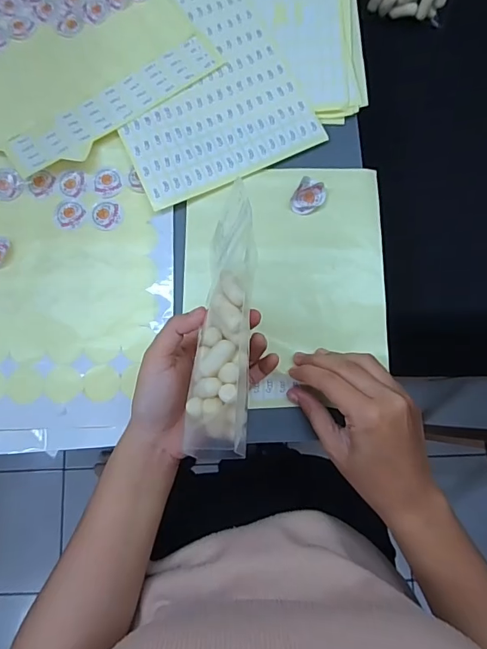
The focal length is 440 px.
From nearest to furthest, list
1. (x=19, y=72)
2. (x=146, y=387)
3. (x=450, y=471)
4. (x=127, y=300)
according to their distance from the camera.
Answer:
(x=146, y=387)
(x=127, y=300)
(x=19, y=72)
(x=450, y=471)

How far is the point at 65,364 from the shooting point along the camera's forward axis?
0.343 m

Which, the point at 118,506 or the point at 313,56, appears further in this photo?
the point at 313,56

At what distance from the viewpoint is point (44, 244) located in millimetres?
365

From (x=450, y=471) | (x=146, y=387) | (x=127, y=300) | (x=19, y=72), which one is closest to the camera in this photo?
(x=146, y=387)

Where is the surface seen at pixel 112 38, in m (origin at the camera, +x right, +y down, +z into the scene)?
(-0.122, -0.265, 0.404)

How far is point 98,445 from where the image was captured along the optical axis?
0.327 m

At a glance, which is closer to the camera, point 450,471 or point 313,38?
point 313,38

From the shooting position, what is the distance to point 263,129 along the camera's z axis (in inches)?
15.24

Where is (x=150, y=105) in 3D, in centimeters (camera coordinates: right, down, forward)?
(-8.3, -19.4, 38.8)

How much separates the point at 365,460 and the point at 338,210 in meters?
0.204

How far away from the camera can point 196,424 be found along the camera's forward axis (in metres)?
0.256

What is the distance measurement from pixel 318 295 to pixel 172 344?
0.136 meters

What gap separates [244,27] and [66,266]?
278mm

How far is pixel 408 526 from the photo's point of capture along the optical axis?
0.293m

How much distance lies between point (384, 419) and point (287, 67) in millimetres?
319

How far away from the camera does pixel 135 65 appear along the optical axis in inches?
15.67

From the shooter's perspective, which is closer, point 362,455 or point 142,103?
point 362,455

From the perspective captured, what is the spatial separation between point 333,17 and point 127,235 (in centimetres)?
27.7

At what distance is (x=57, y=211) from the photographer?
0.371 metres

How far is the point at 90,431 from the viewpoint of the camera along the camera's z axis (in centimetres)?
33.1

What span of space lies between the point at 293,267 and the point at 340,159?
0.345ft

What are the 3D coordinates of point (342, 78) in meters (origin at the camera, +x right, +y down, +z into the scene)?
(0.087, -0.217, 0.392)
